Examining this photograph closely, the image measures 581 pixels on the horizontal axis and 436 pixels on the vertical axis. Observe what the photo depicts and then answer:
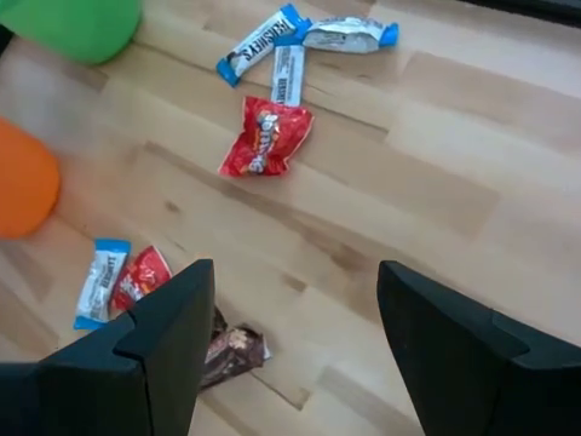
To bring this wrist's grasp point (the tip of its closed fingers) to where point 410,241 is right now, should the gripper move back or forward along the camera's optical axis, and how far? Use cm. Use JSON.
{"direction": "forward", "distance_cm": 20.0}

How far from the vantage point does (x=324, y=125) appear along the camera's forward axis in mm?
350

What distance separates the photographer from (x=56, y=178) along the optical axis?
1.367 feet

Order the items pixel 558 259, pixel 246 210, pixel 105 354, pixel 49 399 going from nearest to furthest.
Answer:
pixel 49 399, pixel 105 354, pixel 558 259, pixel 246 210

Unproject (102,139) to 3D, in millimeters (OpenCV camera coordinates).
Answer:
(-209, -87, 425)

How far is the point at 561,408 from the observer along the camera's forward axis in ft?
0.168

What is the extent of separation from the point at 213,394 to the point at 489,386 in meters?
0.308

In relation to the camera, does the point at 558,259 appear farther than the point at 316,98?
No

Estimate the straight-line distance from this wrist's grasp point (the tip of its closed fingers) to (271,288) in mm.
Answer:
229

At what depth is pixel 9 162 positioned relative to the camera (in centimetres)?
35.0

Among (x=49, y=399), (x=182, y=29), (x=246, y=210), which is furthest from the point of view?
(x=182, y=29)

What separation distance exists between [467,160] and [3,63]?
58.5 centimetres

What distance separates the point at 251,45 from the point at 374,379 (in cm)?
31.5

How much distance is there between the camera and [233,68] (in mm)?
384

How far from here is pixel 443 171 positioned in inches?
12.33

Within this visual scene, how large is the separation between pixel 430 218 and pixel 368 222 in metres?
0.047

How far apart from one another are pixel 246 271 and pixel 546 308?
0.733 ft

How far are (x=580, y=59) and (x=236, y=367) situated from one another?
350 mm

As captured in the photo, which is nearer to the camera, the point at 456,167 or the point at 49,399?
the point at 49,399

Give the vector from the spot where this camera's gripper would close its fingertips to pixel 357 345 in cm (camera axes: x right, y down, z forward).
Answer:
(4.6, 8.0, 19.5)

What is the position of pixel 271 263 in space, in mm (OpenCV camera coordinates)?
(-17, 39, 339)

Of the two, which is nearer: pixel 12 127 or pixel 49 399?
pixel 49 399

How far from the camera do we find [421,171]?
318mm

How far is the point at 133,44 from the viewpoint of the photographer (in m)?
0.441

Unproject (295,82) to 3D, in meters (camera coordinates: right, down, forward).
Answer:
(0.004, -0.122, 0.356)

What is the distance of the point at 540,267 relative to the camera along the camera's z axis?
11.07 inches

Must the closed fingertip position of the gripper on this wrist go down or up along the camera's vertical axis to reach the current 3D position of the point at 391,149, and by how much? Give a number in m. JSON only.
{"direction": "up", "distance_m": 0.074}
